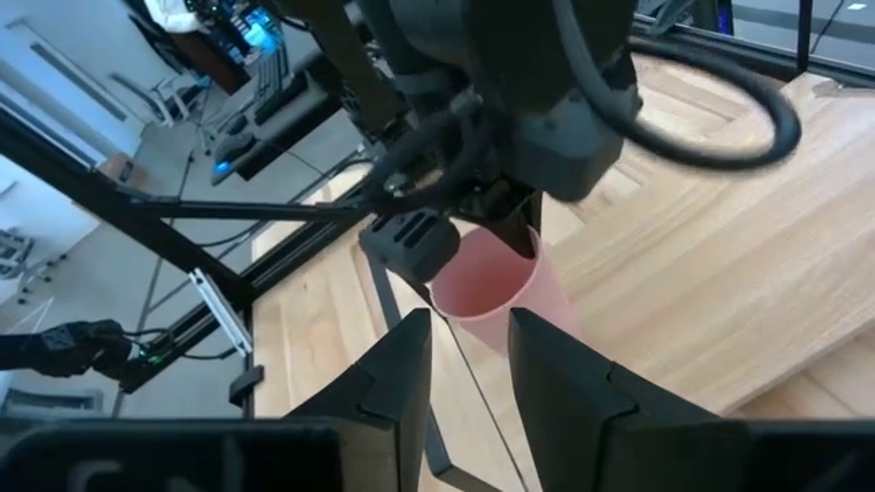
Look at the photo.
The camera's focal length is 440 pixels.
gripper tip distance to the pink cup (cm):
22.2
